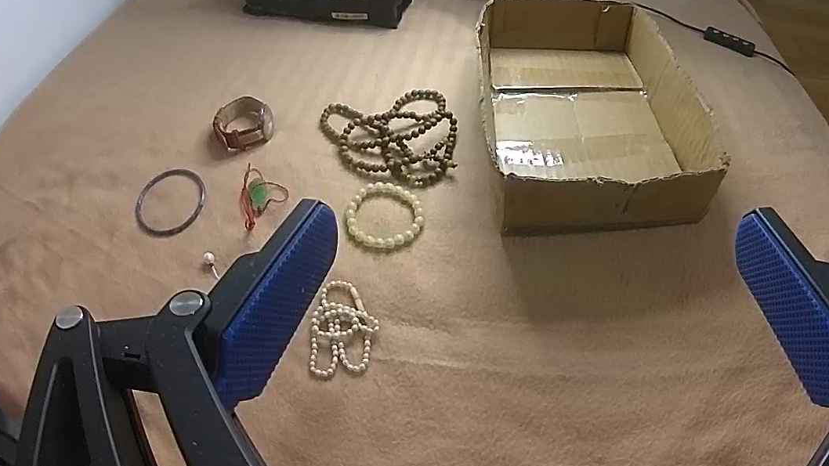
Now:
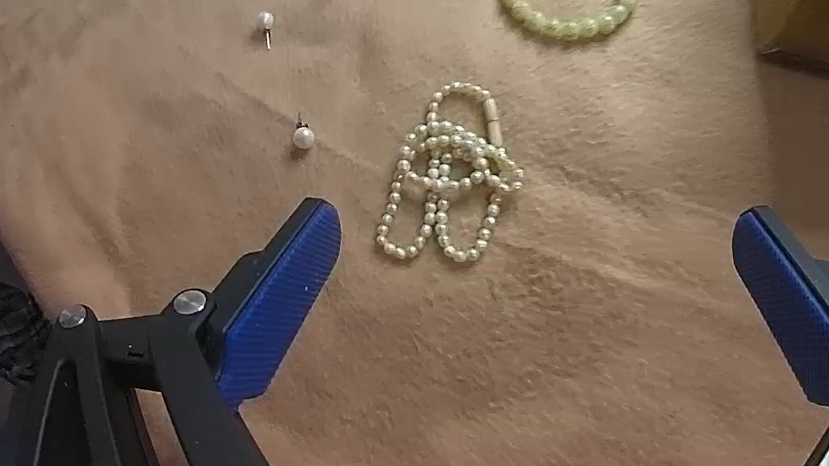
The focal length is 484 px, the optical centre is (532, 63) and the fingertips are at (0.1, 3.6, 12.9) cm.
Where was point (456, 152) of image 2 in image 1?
[341, 317]
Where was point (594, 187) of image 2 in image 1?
[418, 323]
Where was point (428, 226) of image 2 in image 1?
[336, 357]
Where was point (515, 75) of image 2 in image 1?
[364, 273]
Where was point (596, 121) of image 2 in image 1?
[412, 289]
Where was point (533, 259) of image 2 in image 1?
[394, 364]
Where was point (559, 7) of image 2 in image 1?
[381, 230]
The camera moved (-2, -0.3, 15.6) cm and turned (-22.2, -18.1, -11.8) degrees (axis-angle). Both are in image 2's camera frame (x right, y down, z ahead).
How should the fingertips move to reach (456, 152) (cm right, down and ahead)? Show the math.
Match in image 1: (341, 317)
Lens distortion: too large to triangulate
Depth by eye ≈ 16.8 cm
Right of the camera = (x − centre x) × depth ÷ focal length = (456 − 532) × 16.8 ÷ 484 = -2.6 cm
Down from the camera = (y − centre y) × depth ÷ focal length = (152 − 63) × 16.8 ÷ 484 = 3.1 cm
Offset = (right, down, depth) − fingertips = (-2.6, 3.1, 16.8) − (0.1, 3.6, 12.9) = (-2.7, -0.5, 3.9) cm
Between the fingers? no
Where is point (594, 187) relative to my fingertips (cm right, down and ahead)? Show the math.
Match in image 1: (418, 323)
Lens distortion: too large to triangulate
Depth by eye ≈ 16.3 cm
Right of the camera = (x − centre x) × depth ÷ focal length = (594 − 532) × 16.3 ÷ 484 = 2.1 cm
Down from the camera = (y − centre y) × depth ÷ focal length = (187 − 63) × 16.3 ÷ 484 = 4.2 cm
Offset = (right, down, depth) − fingertips = (2.1, 4.2, 16.3) − (0.1, 3.6, 12.9) = (2.0, 0.6, 3.4) cm
Between the fingers? no
